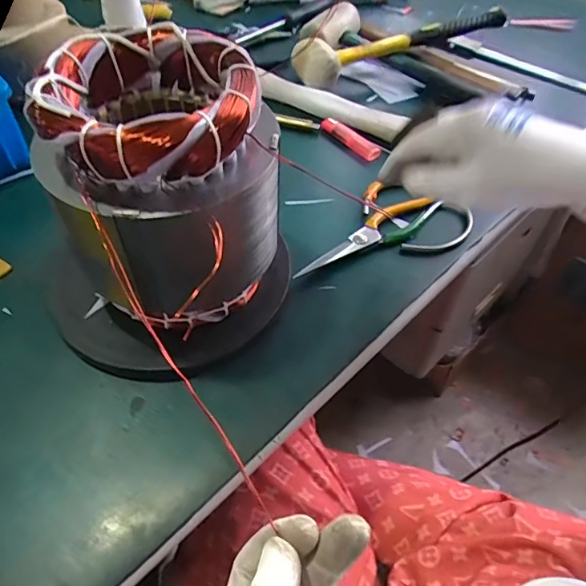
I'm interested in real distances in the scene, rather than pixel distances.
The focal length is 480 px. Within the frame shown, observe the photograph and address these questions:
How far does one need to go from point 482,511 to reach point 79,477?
35.7 cm

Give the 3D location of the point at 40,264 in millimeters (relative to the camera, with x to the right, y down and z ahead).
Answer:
(-210, -23, 399)

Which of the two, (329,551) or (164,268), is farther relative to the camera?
(164,268)

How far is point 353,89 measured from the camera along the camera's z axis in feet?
2.085

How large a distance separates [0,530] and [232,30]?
0.678m

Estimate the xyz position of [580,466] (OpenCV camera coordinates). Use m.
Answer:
(0.660, 0.397, 1.115)

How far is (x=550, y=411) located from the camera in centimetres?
127.6

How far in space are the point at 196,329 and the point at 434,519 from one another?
11.38 inches

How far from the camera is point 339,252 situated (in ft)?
1.384

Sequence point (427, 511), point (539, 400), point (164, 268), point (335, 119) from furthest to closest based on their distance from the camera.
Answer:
1. point (539, 400)
2. point (335, 119)
3. point (427, 511)
4. point (164, 268)

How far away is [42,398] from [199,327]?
11.9cm

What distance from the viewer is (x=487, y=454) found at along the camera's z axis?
109.7cm

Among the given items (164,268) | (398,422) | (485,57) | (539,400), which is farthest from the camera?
(539,400)

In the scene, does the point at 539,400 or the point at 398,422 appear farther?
the point at 539,400

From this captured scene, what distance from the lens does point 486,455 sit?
1098 millimetres

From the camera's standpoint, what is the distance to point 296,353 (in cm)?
38.1

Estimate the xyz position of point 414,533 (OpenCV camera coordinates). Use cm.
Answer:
(11.4, 22.6, 45.3)

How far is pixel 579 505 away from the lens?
3.483 feet

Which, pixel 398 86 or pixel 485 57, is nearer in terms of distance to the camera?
pixel 398 86

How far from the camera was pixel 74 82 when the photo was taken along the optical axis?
0.293 metres

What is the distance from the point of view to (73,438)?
0.324m

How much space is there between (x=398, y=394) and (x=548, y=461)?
1.193ft

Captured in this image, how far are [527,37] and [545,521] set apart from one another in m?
0.725
